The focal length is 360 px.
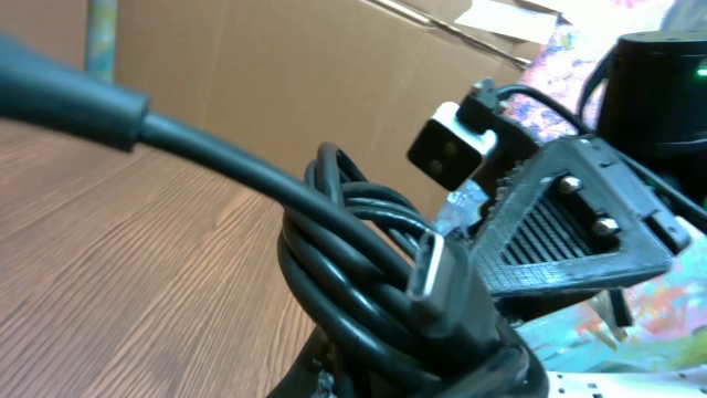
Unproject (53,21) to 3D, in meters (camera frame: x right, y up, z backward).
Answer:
(-0.523, 0.309, -0.618)

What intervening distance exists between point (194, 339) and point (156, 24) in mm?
646

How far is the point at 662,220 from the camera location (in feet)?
0.492

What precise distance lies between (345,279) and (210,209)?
0.649 metres

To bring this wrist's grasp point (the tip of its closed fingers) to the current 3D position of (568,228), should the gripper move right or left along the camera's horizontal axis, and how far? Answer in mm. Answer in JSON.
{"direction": "right", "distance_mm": 88}

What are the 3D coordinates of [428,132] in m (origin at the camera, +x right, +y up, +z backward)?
(0.045, 0.041, -0.219)

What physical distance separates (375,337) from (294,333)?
0.475 meters

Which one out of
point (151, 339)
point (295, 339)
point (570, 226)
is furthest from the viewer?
point (295, 339)

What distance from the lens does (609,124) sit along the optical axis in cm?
21.3

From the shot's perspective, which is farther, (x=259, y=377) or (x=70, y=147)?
(x=70, y=147)

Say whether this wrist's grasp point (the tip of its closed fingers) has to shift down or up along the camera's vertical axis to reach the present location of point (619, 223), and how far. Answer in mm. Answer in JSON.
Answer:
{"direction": "up", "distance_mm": 24}

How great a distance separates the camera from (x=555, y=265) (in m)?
0.133

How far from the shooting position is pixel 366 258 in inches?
3.24

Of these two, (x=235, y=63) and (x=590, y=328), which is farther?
(x=590, y=328)

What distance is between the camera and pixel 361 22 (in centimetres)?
70.2

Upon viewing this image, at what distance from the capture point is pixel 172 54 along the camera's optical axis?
762 millimetres

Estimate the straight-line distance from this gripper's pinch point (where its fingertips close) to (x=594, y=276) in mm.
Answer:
97

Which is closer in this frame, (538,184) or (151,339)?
(538,184)

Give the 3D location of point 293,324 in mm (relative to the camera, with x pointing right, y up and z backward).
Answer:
(-90, -183, -525)

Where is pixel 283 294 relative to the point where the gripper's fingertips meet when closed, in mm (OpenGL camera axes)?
(-111, -116, -470)

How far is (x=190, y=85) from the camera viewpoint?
78.9cm

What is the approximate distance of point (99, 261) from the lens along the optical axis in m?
0.488

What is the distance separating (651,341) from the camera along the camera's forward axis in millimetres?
1052

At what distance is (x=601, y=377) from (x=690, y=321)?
0.965m

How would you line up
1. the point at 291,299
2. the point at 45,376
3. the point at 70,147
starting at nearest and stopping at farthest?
the point at 45,376 < the point at 291,299 < the point at 70,147

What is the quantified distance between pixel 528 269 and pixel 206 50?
0.799 meters

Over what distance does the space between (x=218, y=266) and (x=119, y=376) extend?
0.204m
